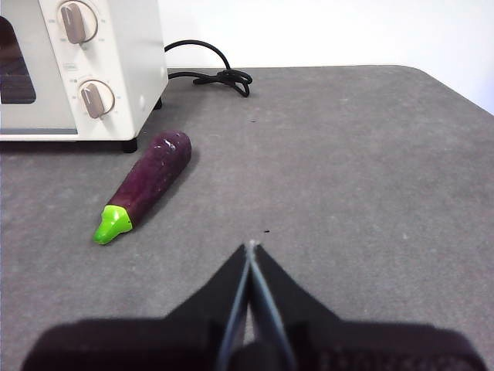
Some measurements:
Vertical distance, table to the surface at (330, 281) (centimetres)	0.0
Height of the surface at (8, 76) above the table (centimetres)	10.0
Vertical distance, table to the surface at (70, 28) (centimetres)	14.9
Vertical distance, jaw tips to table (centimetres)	11.7
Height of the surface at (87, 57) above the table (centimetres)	12.1
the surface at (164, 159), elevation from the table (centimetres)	3.4
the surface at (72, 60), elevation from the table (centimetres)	11.7
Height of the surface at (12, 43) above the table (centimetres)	13.3
